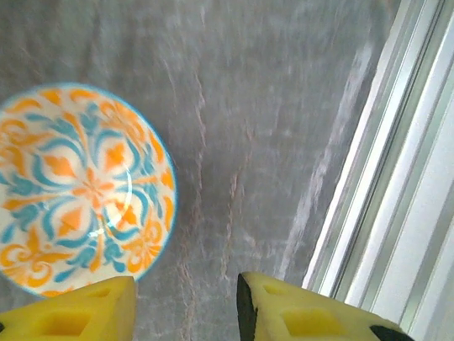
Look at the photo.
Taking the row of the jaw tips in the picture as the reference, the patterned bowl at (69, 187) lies above it.
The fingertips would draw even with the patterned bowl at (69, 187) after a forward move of 13 cm.
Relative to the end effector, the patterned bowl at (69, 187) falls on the left.
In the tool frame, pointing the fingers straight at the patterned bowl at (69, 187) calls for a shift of 8 cm left and 4 cm down.
